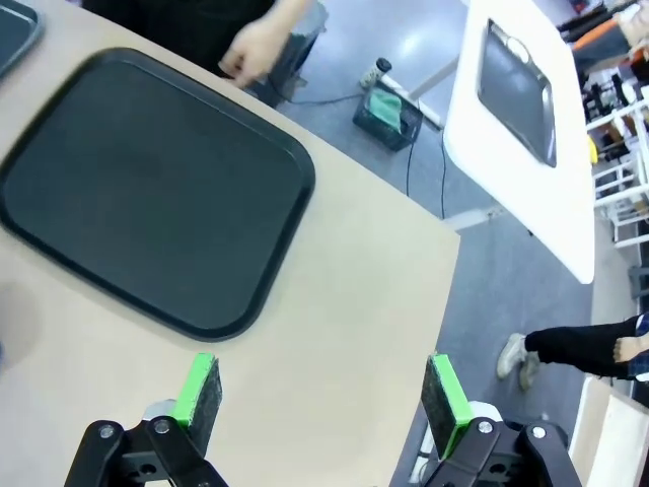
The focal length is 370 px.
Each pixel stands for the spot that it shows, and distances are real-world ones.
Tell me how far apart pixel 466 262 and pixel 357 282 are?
149.1 cm

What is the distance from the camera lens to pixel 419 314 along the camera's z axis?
1.624 ft

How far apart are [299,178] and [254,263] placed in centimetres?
12.4

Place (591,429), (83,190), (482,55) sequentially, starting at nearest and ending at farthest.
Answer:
(83,190) → (482,55) → (591,429)

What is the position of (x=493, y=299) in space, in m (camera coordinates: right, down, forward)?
(0.905, 0.257, 1.823)

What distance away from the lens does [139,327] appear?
335 millimetres

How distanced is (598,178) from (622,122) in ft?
2.36

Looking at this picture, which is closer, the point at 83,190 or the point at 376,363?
the point at 83,190

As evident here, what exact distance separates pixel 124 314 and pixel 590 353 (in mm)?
1738

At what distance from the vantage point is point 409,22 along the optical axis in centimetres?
201.3

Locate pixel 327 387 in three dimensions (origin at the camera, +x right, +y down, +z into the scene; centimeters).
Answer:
(0.2, 15.9, 41.2)

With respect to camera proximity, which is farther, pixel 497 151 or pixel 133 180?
pixel 497 151

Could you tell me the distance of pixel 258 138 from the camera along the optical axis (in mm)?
434

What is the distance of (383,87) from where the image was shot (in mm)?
1665

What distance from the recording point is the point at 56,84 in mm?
328

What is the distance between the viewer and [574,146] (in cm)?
90.6

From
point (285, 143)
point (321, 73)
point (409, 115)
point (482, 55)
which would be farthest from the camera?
point (409, 115)

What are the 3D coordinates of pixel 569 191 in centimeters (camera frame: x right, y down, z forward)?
(64.6, -16.2, 81.0)

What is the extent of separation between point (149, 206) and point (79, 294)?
0.398 feet

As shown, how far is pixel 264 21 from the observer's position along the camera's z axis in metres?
0.43

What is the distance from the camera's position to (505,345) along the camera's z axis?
1805 millimetres

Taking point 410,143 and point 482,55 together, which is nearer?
point 482,55

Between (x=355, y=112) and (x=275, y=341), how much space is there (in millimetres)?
1451
